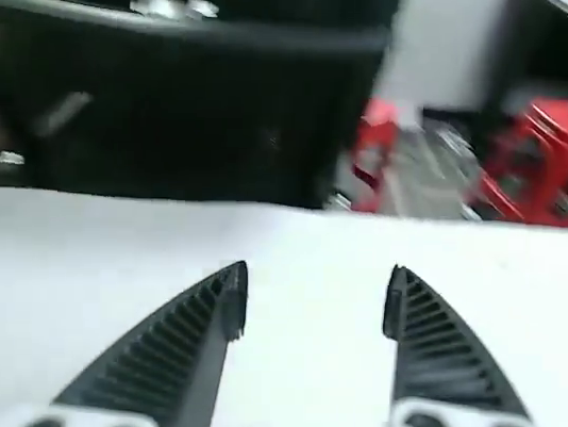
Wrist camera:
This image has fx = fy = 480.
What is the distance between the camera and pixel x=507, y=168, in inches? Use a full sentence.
In this image, the depth of pixel x=507, y=168 is roughly 57.1 inches.

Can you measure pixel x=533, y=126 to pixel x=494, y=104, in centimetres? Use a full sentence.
The 3D distance between pixel x=533, y=126 and pixel x=494, y=104 comes to 37.8 centimetres.

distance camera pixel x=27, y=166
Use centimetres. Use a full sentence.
Along the camera's viewing axis, pixel x=27, y=166 is 58.6 centimetres out.

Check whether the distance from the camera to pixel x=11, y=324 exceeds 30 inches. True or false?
False.

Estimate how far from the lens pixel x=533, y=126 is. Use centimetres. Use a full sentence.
From where the picture was taken, pixel x=533, y=126 is about 133.1 centimetres away.

